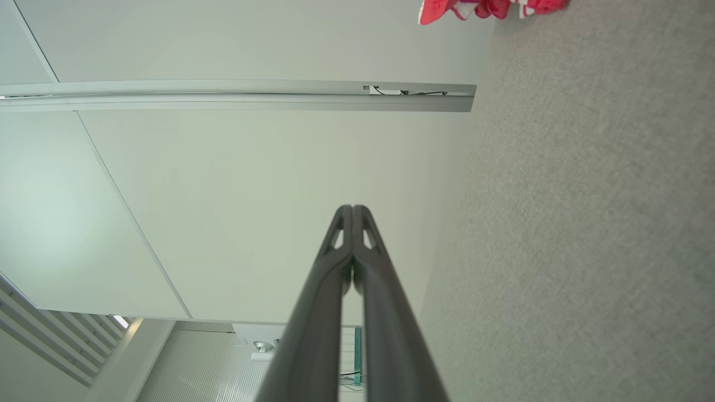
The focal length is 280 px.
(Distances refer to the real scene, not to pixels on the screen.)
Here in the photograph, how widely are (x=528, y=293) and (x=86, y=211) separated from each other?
120.0cm

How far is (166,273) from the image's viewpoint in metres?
1.027

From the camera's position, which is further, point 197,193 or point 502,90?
point 197,193

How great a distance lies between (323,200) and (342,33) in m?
0.437

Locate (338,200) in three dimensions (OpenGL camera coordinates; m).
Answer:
(-0.053, -0.008, -0.812)

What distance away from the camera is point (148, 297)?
3.668 ft

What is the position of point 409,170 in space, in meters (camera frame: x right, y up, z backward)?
(0.145, 0.074, -0.749)

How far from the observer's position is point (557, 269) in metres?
0.181

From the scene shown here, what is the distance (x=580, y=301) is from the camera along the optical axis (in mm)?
161

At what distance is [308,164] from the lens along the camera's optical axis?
0.744 meters

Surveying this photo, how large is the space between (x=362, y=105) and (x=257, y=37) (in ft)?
0.874

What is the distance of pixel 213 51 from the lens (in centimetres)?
58.6

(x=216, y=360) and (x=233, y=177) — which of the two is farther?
(x=216, y=360)

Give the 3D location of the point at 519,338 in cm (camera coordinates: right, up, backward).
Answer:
(13.4, -11.6, -22.0)

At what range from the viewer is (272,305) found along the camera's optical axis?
1.136m

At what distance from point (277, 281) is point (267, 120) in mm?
636

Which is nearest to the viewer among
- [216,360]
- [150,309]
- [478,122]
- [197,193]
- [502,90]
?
[502,90]

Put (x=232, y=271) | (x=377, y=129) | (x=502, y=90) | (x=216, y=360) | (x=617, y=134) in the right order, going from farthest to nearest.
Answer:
(x=216, y=360), (x=232, y=271), (x=377, y=129), (x=502, y=90), (x=617, y=134)

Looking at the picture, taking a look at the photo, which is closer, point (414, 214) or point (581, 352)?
point (581, 352)

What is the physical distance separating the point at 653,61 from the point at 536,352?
7.73 inches

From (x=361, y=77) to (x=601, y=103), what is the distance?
1.730ft

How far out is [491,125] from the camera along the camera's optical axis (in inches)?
11.39

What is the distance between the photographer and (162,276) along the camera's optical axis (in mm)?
1036
